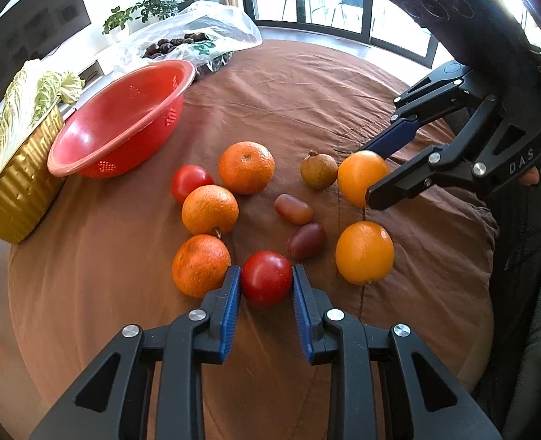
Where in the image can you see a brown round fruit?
(318, 171)
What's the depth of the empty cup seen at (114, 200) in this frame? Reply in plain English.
I don't see an empty cup.
